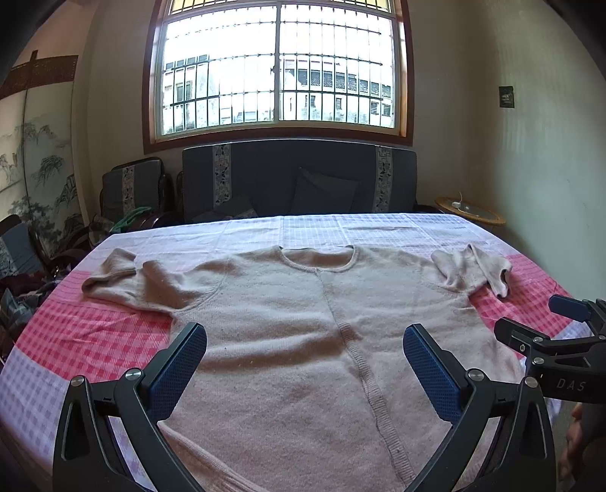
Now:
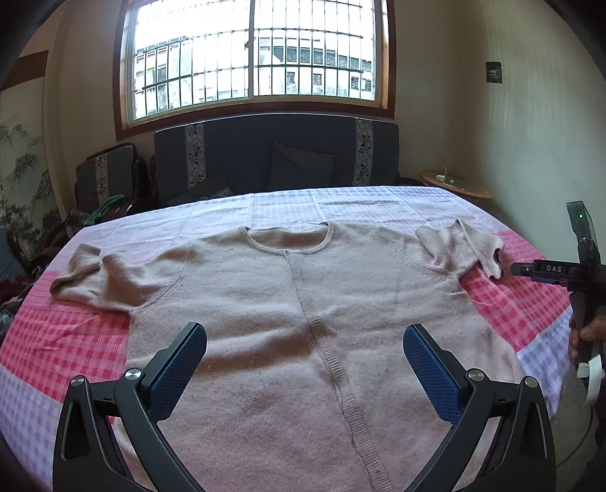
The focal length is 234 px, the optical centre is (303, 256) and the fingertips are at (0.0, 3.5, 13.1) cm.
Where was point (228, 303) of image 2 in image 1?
[267, 310]
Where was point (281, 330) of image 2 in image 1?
[316, 334]
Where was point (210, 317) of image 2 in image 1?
[251, 321]
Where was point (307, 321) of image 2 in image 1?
[338, 326]
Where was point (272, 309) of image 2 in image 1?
[307, 316]
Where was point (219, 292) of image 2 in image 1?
[258, 301]
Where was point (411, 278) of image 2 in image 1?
[427, 295]
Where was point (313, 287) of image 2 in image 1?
[342, 300]
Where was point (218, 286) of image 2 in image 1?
[257, 295]
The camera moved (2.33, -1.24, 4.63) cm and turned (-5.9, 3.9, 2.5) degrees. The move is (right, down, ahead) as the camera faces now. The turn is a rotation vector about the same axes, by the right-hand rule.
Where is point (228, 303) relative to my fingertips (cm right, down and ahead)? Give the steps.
Same point in image 1: (267, 310)
Lens distortion: too large to triangulate
Depth ≈ 27.1 cm
Right of the camera ≈ -9.2 cm
Down from the camera ≈ 5.7 cm
From the fingertips = (right, down, depth) - fingertips = (-9.2, 5.7, 27.1) - (0.0, 3.5, 13.1) = (-9.2, 2.2, 14.0) cm
Would the fingertips close on that exact spot? no
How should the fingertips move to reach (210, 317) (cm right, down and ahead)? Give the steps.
Same point in image 1: (251, 321)
Lens distortion: too large to triangulate
Depth ≈ 25.2 cm
Right of the camera ≈ -10.9 cm
Down from the camera ≈ 7.1 cm
From the fingertips = (right, down, depth) - fingertips = (-10.9, 7.1, 25.2) - (0.0, 3.5, 13.1) = (-10.9, 3.6, 12.1) cm
Would the fingertips close on that exact spot? no
